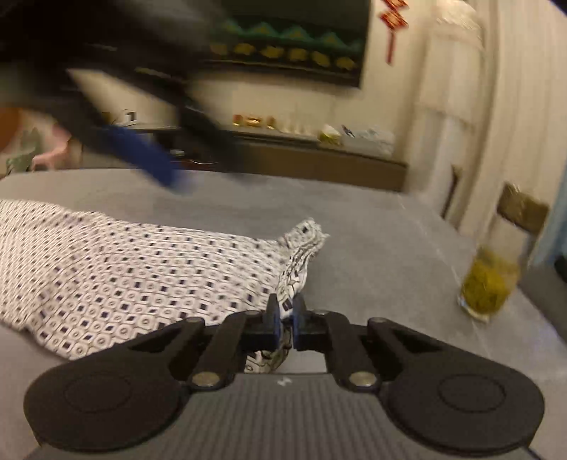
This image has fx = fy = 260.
So how much further back is pixel [419, 65] than pixel [447, 100], then, in m?

~0.28 m.

how far past pixel [353, 252] is pixel [364, 179], depth-wise
(Unit: m)

~1.33 m.

What distance is pixel [278, 136] from the camera at, in m?

~1.58 m.

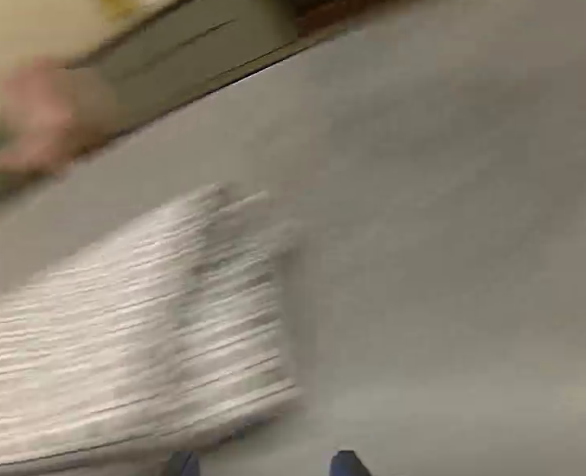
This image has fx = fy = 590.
So how much further back is pixel [86, 70] than pixel [398, 364], then, in m?

~1.59 m.

how far past pixel [400, 71] is pixel [137, 58], depth-wise
(Unit: m)

~1.34 m.

What distance is pixel [291, 107] from the camera at, in m?

~0.46 m.

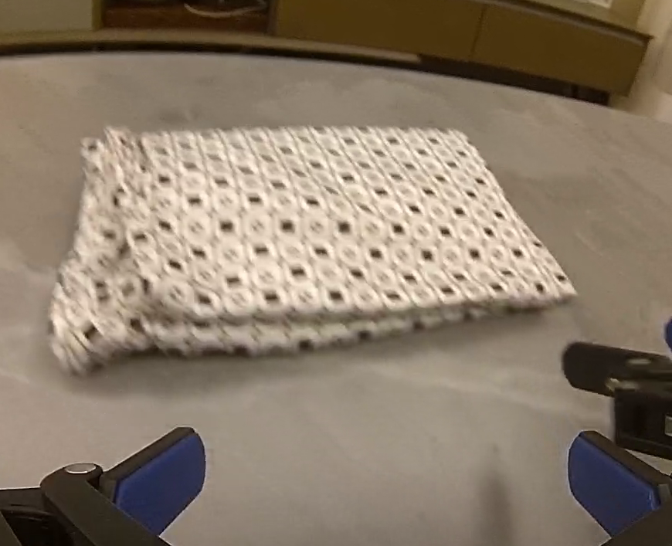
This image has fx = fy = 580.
So how much further back is pixel [402, 103] than pixel [557, 532], then, in m?

~0.32 m.

how far past pixel [34, 363] is pixel [570, 244], depth-wise
(Unit: m)

~0.15 m.

What distance is pixel [61, 310] from the camera at, in m?

~0.24 m.

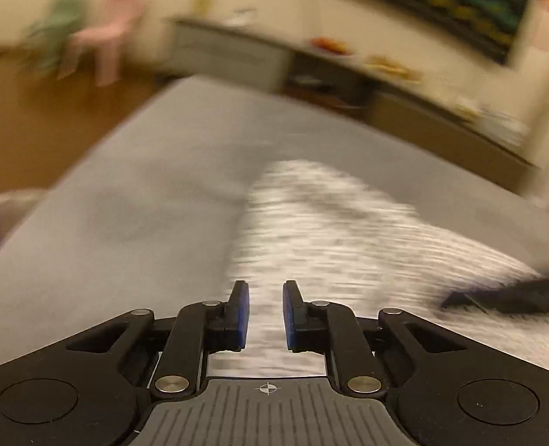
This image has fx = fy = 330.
how far past pixel [218, 180] is pixel [448, 20], depth-wise
(Unit: m)

~1.07 m.

What distance is pixel [133, 204] from the camera at, in m?

~0.30 m.

